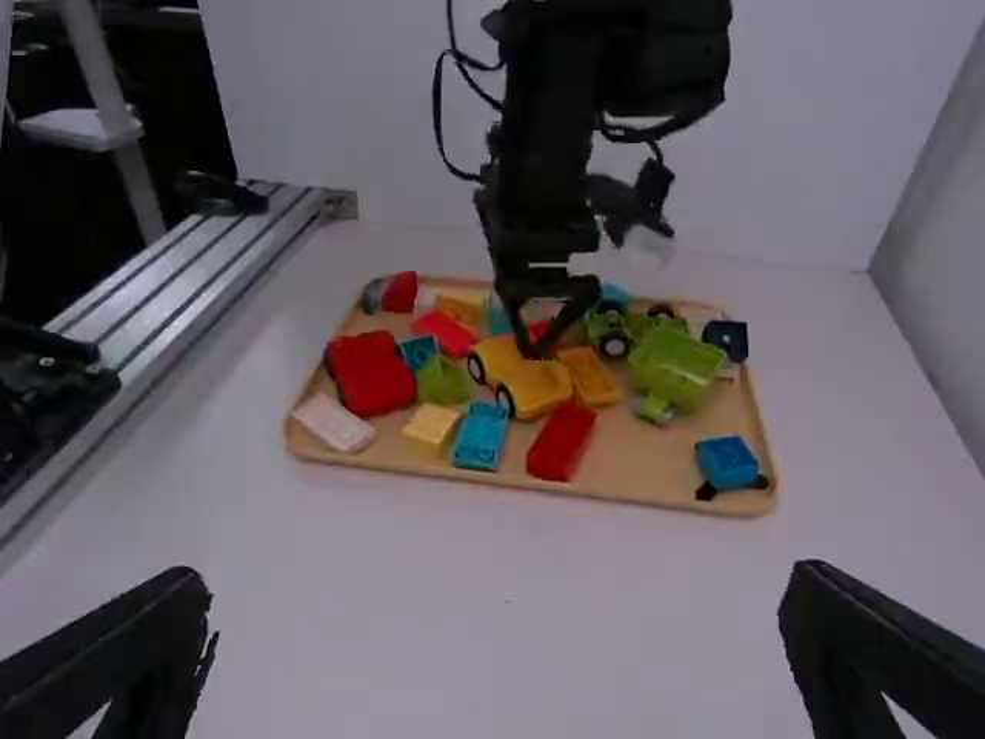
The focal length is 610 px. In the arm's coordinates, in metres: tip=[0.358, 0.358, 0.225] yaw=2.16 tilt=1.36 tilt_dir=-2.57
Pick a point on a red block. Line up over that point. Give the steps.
Red block: pixel (556, 453)
Where the gripper would land: below the picture
Offset right in the picture ≈ 0.053 m
Offset up in the picture ≈ 0.259 m
Picture right, in the arm's axes = (cos(yaw), sin(yaw)) = (cos(2.16), sin(2.16)) = (-0.556, 0.831)
Picture up, in the arm's axes = (-sin(yaw), cos(yaw)) = (-0.831, -0.556)
Move = offset right * picture right + offset up * picture up = 0.053 * (-0.556, 0.831) + 0.259 * (-0.831, -0.556) = (-0.245, -0.100) m
Target = tip + move = (0.358, 0.358) + (-0.245, -0.100) = (0.113, 0.258) m
Length of the move = sqrt((-0.245)^2 + (-0.100)^2) = 0.265 m
Lined up before moving (within 0.02 m)? 0.265 >= 0.02, so no
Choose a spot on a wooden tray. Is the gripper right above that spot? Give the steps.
Wooden tray: pixel (637, 462)
Where the gripper would land: below the picture
Offset right in the picture ≈ 0.119 m
Offset up in the picture ≈ 0.269 m
Picture right, in the arm's axes = (cos(yaw), sin(yaw)) = (cos(2.16), sin(2.16)) = (-0.556, 0.831)
Picture up, in the arm's axes = (-sin(yaw), cos(yaw)) = (-0.831, -0.556)
Move = offset right * picture right + offset up * picture up = 0.119 * (-0.556, 0.831) + 0.269 * (-0.831, -0.556) = (-0.290, -0.051) m
Target = tip + move = (0.358, 0.358) + (-0.290, -0.051) = (0.068, 0.307) m
Length of the move = sqrt((-0.290)^2 + (-0.051)^2) = 0.294 m
Lined up (within 0.02 m)? 0.294 >= 0.02, so no
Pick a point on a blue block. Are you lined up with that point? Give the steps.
Blue block: pixel (727, 462)
Where the gripper would land: below the picture
Offset right in the picture ≈ 0.175 m
Offset up in the picture ≈ 0.249 m
Picture right, in the arm's axes = (cos(yaw), sin(yaw)) = (cos(2.16), sin(2.16)) = (-0.556, 0.831)
Picture up, in the arm's axes = (-sin(yaw), cos(yaw)) = (-0.831, -0.556)
Move = offset right * picture right + offset up * picture up = 0.175 * (-0.556, 0.831) + 0.249 * (-0.831, -0.556) = (-0.304, 0.007) m
Target = tip + move = (0.358, 0.358) + (-0.304, 0.007) = (0.054, 0.365) m
Length of the move = sqrt((-0.304)^2 + 0.007^2) = 0.304 m
Lined up (within 0.02 m)? 0.304 >= 0.02, so no
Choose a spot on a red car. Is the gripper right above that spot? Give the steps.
Red car: pixel (367, 368)
Where the gripper would land: below the picture
Offset right in the picture ≈ -0.098 m
Offset up in the picture ≈ 0.345 m
Picture right, in the arm's axes = (cos(yaw), sin(yaw)) = (cos(2.16), sin(2.16)) = (-0.556, 0.831)
Picture up, in the arm's axes = (-sin(yaw), cos(yaw)) = (-0.831, -0.556)
Move = offset right * picture right + offset up * picture up = -0.098 * (-0.556, 0.831) + 0.345 * (-0.831, -0.556) = (-0.232, -0.273) m
Target = tip + move = (0.358, 0.358) + (-0.232, -0.273) = (0.126, 0.085) m
Length of the move = sqrt((-0.232)^2 + (-0.273)^2) = 0.358 m
Lined up (within 0.02 m)? 0.358 >= 0.02, so no
